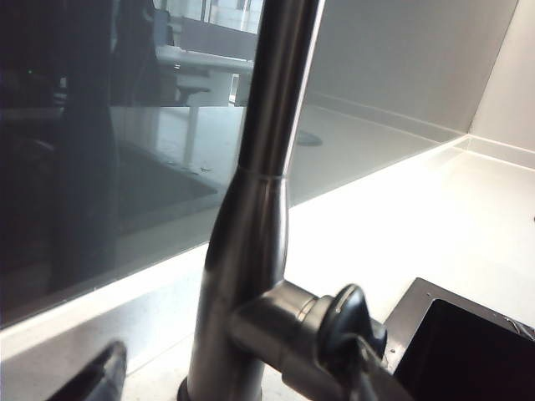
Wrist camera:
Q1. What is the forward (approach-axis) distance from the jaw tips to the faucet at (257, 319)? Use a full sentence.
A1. Along where the gripper points, the separation between its tips and the faucet at (257, 319) is 0.061 m.

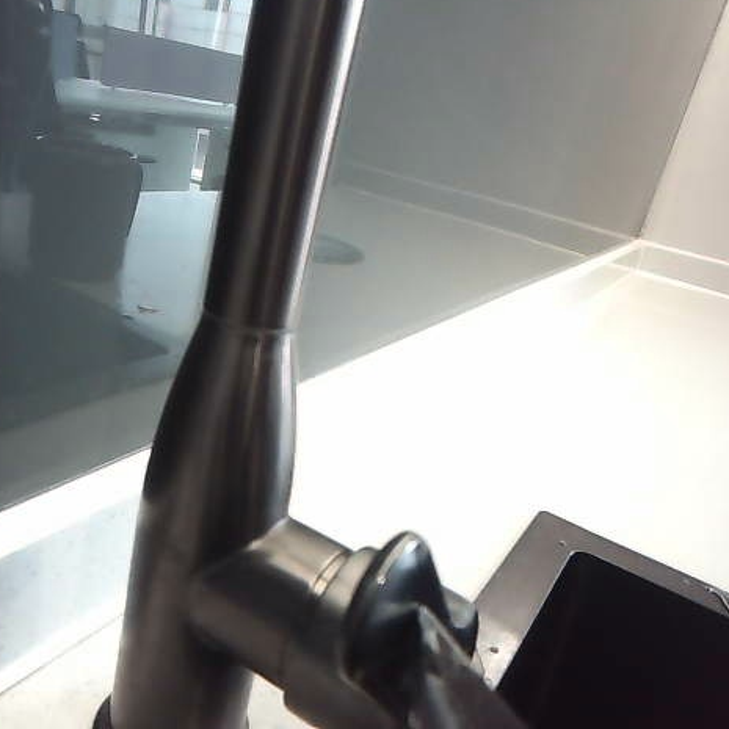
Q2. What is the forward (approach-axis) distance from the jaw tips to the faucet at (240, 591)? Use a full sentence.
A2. Along where the gripper points, the separation between its tips and the faucet at (240, 591) is 0.061 m.

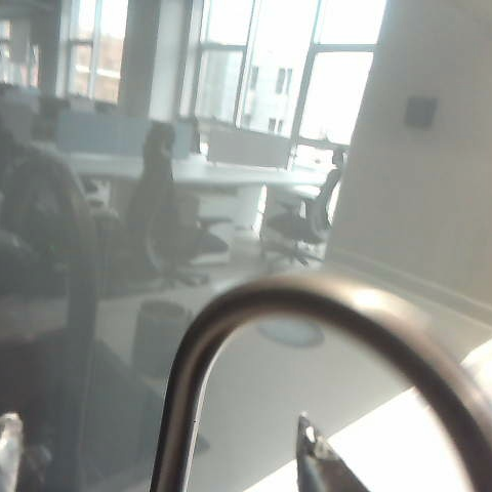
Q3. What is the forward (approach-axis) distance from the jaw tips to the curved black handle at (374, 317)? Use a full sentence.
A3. Along where the gripper points, the separation between its tips and the curved black handle at (374, 317) is 0.089 m.

